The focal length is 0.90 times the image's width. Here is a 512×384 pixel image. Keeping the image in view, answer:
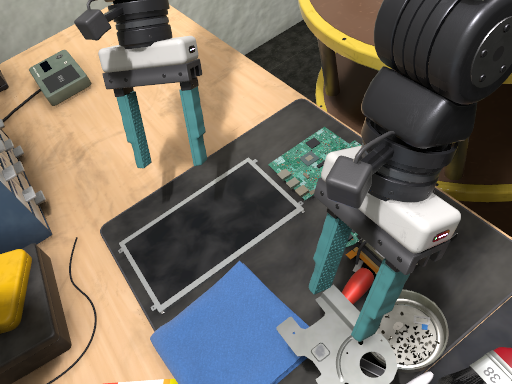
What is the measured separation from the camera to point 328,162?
1.295ft

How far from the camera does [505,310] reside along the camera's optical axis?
0.499 metres

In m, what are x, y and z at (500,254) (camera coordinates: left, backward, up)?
(-0.283, -0.539, -0.072)

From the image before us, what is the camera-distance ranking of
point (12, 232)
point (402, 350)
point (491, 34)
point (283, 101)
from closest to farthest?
1. point (491, 34)
2. point (402, 350)
3. point (12, 232)
4. point (283, 101)

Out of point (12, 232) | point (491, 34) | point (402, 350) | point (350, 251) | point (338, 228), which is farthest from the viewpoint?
point (12, 232)

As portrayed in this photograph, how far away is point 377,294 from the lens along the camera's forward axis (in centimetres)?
39.5

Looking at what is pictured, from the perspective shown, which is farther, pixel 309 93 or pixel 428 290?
pixel 309 93

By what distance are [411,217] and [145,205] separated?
0.480 meters

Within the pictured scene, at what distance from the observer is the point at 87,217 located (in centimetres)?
74.1

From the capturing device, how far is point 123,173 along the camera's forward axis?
0.788m

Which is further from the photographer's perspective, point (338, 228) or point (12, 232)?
point (12, 232)

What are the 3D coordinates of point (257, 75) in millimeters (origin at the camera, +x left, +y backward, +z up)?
(-3, -877, 220)

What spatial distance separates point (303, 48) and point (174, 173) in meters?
1.630

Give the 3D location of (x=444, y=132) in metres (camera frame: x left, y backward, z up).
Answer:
(-0.126, -0.311, 0.040)

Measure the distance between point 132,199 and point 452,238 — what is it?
1.552 ft

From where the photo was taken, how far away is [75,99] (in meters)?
0.973

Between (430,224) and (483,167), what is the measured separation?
1.491 ft

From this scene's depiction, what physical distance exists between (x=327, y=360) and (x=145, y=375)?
0.234 metres

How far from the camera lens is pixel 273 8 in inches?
87.95

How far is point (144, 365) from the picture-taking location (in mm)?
558

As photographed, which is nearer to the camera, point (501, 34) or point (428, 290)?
point (501, 34)

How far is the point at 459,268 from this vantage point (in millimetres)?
540

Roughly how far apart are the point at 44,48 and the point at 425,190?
3.613ft
